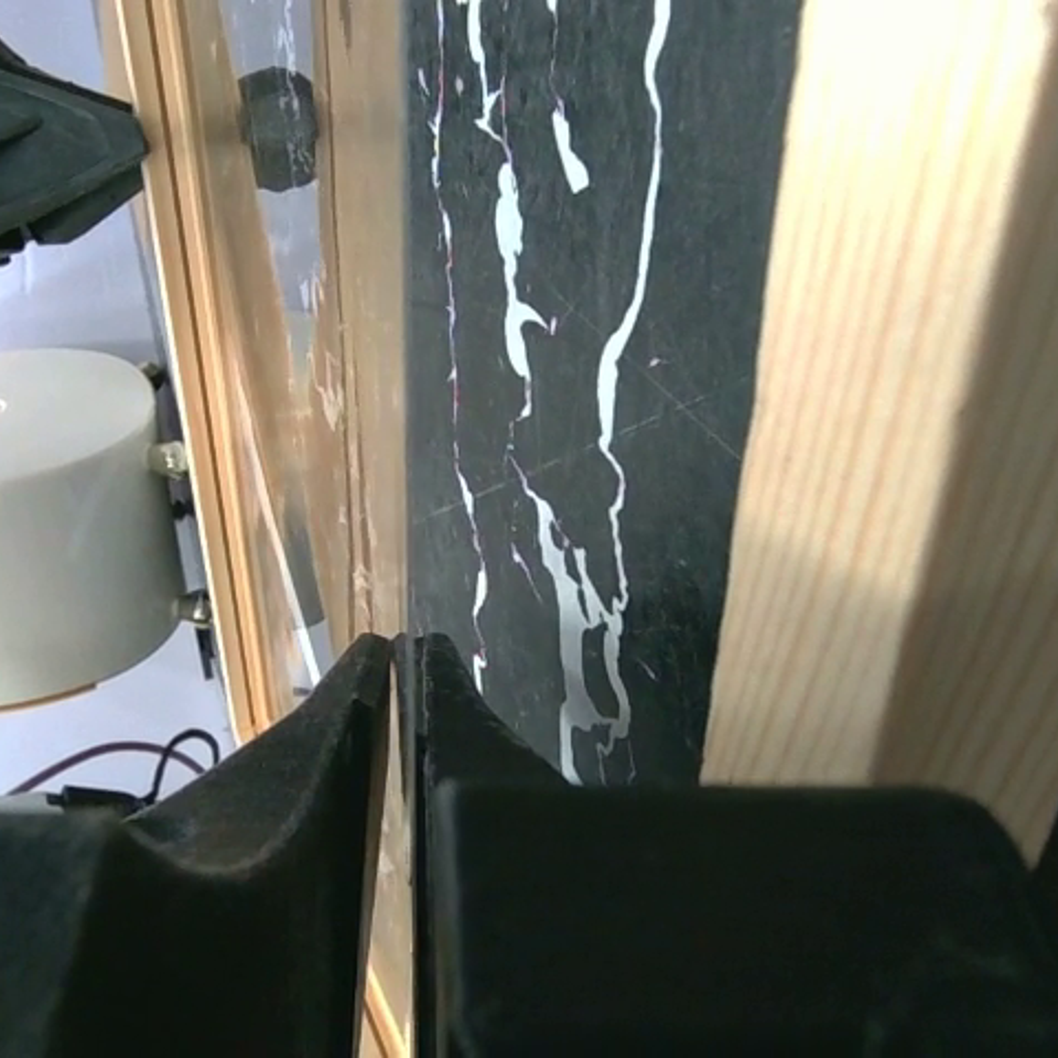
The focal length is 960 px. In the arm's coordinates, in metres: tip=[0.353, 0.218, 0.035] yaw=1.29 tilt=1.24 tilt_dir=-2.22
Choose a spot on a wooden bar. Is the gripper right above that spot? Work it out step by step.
Wooden bar: pixel (1050, 148)
Where the gripper would land: (521, 623)
Error right in the image ≈ 0.078 m
Error up in the image ≈ 0.083 m
Image right, in the arm's axes = (cos(yaw), sin(yaw)) = (cos(1.29), sin(1.29)) = (0.277, 0.961)
Image up, in the arm's axes = (-sin(yaw), cos(yaw)) = (-0.961, 0.277)
Move = error right × image right + error up × image up = 0.078 × (0.277, 0.961) + 0.083 × (-0.961, 0.277) = (-0.058, 0.098) m
New position = tip + move = (0.353, 0.218) + (-0.058, 0.098) = (0.295, 0.316) m
Distance to move = √((-0.058)² + 0.098²) = 0.114 m
Lined up (within 0.02 m)? 0.114 ≥ 0.02, so no
